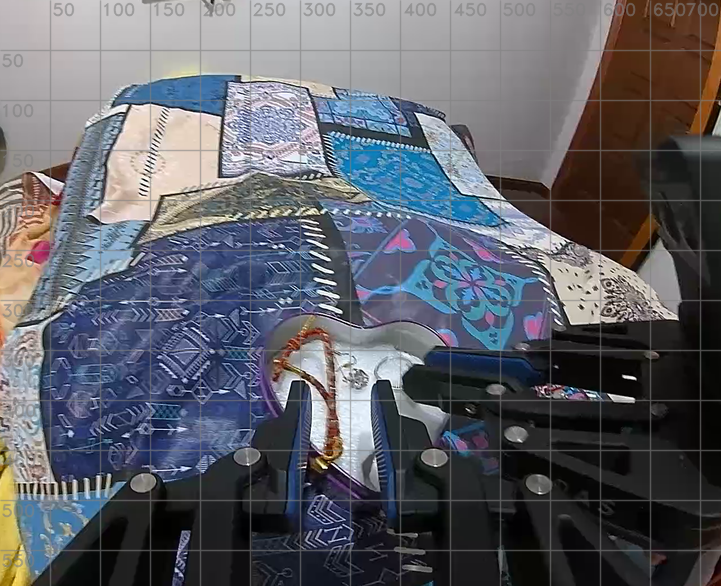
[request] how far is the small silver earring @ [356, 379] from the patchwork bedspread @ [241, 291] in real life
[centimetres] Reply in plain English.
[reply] 9.3 cm or so.
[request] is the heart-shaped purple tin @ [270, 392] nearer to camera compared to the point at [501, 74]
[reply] Yes.
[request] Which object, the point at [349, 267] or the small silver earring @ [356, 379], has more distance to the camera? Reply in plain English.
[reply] Farther: the point at [349, 267]
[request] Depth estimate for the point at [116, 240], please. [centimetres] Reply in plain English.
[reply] Roughly 24.5 cm.
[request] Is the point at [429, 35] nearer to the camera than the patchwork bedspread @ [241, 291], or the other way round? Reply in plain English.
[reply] It looks like the patchwork bedspread @ [241, 291] is nearer.
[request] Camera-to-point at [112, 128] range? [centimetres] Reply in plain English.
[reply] 37.7 cm.
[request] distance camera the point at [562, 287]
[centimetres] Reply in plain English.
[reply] I'd estimate 29.4 cm.
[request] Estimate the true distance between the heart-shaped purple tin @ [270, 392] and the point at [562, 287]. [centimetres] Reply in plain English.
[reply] It's about 28.5 cm.
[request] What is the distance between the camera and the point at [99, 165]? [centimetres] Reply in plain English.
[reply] Somewhere near 34.0 cm.
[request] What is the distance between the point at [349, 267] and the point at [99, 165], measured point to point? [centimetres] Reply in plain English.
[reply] Approximately 38.8 cm.
